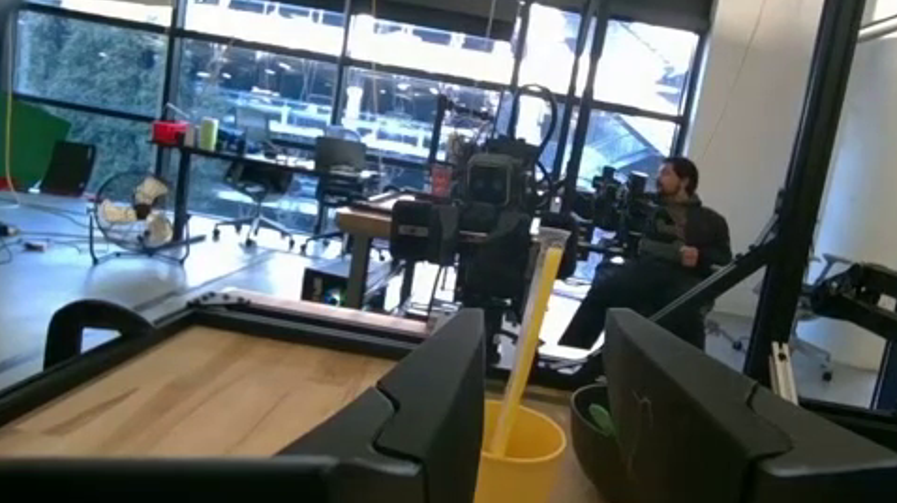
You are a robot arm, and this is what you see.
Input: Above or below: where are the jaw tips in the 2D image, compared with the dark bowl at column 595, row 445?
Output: above
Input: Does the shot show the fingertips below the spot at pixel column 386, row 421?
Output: no
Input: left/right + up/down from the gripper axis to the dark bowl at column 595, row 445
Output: right 7.2 centimeters; down 27.4 centimeters
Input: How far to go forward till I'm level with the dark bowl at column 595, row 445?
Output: 31.0 centimeters
